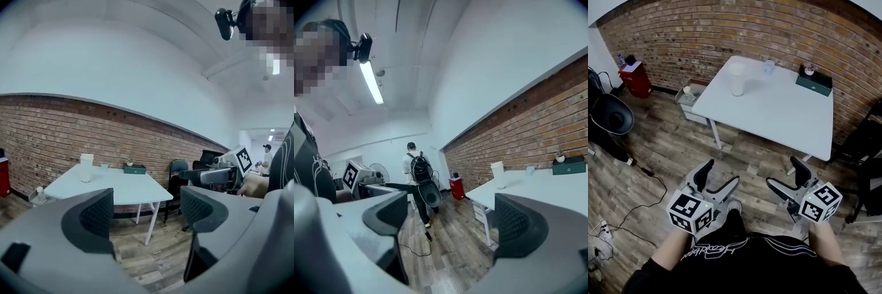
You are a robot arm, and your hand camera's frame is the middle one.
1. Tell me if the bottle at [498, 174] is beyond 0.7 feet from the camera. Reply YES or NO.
YES
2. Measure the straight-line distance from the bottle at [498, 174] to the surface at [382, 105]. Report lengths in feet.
Around 10.8 feet, point to point.
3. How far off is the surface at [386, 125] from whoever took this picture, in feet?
Somewhere near 8.6 feet.
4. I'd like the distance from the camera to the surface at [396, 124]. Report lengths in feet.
Depth: 8.9 feet.
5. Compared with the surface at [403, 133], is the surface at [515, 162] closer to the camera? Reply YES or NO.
YES
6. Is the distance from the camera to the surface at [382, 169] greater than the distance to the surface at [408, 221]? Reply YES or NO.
YES
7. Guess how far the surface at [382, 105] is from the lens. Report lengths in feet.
Maybe 7.8 feet.
